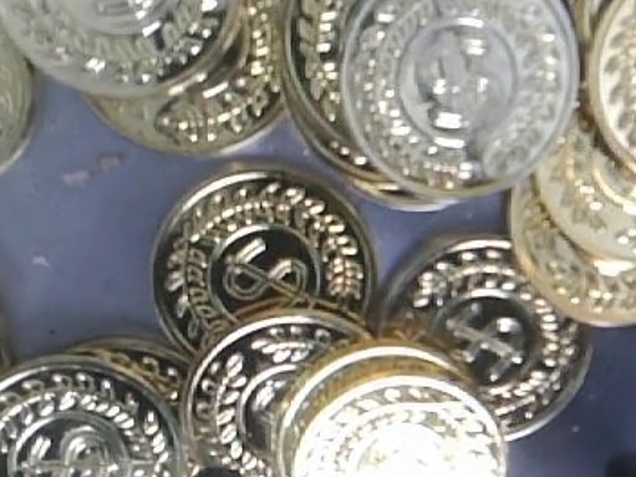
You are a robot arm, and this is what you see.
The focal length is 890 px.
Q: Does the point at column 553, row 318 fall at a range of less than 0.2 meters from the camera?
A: Yes
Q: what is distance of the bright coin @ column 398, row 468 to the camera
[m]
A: 0.137 meters
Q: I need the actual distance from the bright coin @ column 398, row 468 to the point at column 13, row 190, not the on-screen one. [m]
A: 0.070 meters
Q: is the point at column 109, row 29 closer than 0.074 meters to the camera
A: No
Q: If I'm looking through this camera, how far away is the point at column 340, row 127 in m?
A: 0.128 meters
